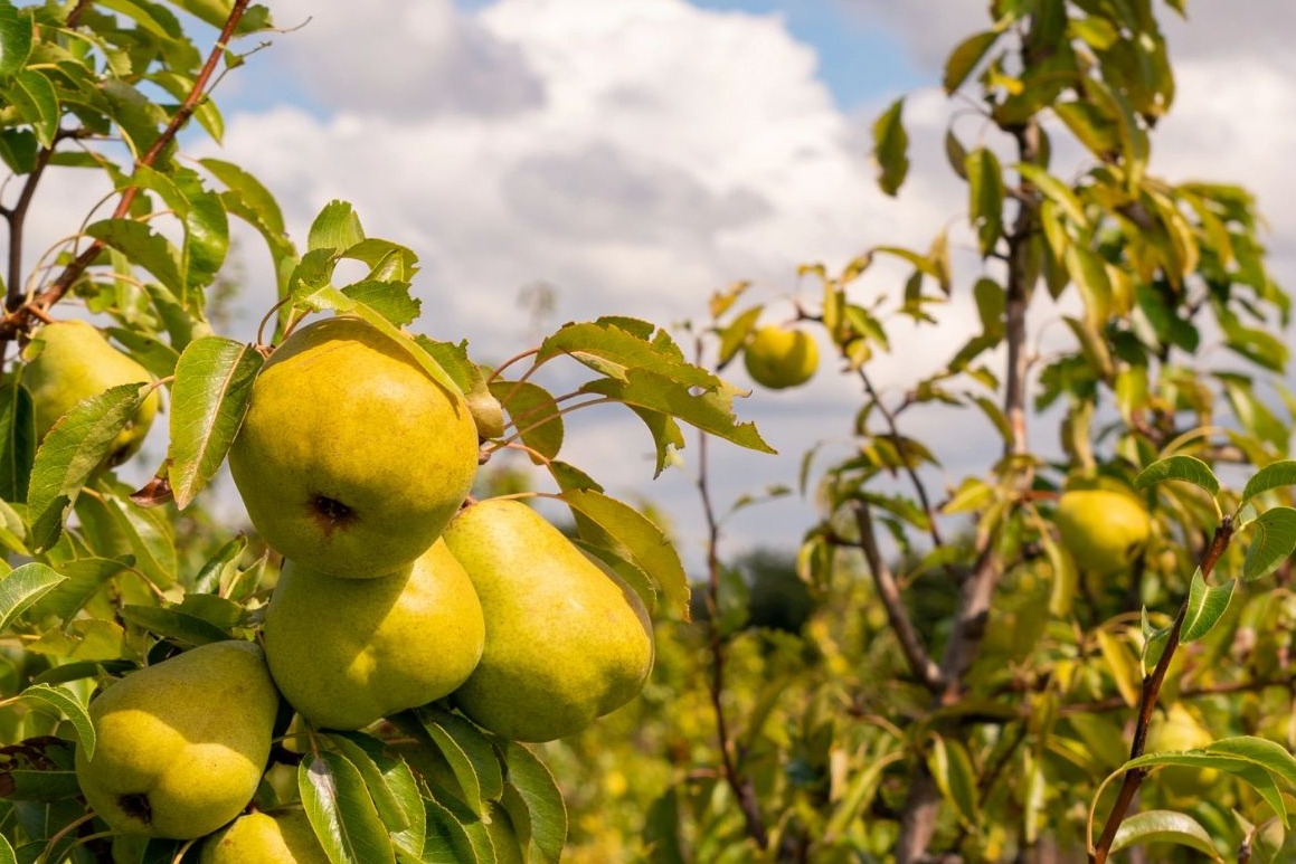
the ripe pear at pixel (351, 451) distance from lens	60.6 cm
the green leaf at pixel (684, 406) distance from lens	67.7 cm
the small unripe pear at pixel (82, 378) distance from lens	82.1 cm
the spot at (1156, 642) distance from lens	67.7 cm
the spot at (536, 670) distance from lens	66.6 cm
